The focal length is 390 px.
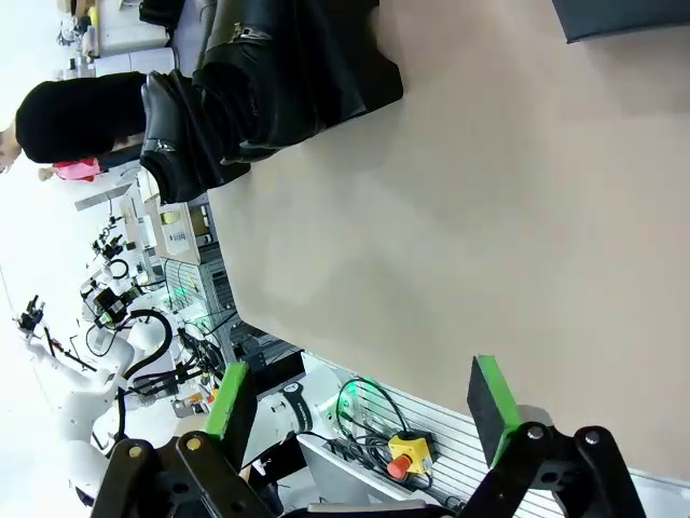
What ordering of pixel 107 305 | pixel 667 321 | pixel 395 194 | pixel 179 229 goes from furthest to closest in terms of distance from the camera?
pixel 179 229, pixel 107 305, pixel 395 194, pixel 667 321

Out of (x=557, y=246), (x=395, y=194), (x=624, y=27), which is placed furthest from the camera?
(x=395, y=194)

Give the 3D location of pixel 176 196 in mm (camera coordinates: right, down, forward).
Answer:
(-322, -132, 690)

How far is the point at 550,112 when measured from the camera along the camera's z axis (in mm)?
282

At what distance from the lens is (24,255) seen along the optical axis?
3558 mm

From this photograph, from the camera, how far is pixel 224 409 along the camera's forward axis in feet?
0.367

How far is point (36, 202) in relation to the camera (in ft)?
11.874

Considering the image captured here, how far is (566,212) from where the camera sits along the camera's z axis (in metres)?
0.298

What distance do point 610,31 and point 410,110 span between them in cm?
24.8

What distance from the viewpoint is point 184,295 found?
2.239m

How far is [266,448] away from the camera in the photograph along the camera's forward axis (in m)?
0.836

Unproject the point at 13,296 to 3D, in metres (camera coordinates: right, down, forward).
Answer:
(-3.959, 0.352, 3.454)

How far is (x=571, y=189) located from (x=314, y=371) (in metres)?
0.833

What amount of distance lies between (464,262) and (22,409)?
5.252 metres

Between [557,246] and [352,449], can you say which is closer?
[557,246]

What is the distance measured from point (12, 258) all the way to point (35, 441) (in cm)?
222.8

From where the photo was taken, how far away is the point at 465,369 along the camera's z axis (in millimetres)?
445

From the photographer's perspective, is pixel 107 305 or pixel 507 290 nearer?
pixel 507 290

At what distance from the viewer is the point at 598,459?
7.8 centimetres

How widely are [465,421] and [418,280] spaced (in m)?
0.361

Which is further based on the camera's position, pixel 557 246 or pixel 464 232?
pixel 464 232

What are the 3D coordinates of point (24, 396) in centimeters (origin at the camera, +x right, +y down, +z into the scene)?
(-386.6, 156.0, 337.7)

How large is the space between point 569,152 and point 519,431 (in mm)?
268
